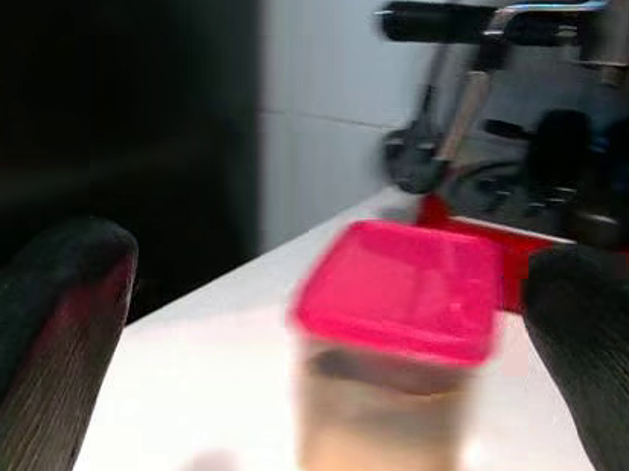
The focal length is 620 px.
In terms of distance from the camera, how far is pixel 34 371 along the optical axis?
0.212ft

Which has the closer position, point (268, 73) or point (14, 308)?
point (14, 308)

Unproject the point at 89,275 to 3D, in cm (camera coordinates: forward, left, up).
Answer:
(7.6, 2.8, -0.5)

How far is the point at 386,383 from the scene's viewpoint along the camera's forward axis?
18.7cm

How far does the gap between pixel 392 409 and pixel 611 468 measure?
11.1 cm

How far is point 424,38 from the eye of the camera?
1.362 ft

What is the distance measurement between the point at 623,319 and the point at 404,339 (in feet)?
0.352

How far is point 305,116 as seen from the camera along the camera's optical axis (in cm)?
64.5

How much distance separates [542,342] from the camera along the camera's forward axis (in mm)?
99

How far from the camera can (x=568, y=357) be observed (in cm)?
9.1

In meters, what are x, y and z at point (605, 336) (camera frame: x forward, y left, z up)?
(0.081, -0.037, -0.013)

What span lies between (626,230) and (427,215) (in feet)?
0.376

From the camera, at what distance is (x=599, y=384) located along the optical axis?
0.084 m

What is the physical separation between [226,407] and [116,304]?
167mm

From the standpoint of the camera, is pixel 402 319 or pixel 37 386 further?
pixel 402 319

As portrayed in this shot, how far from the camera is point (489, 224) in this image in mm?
355

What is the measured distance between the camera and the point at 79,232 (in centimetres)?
8.2

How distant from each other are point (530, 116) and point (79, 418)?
496 mm

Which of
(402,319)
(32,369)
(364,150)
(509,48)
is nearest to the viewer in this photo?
(32,369)

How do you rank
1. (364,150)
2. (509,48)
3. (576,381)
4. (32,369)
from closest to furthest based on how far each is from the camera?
(32,369) < (576,381) < (509,48) < (364,150)

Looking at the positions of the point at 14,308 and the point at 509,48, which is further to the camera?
the point at 509,48

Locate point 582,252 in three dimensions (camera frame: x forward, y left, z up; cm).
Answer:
(9.1, -3.9, -0.2)

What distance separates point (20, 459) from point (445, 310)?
5.89 inches
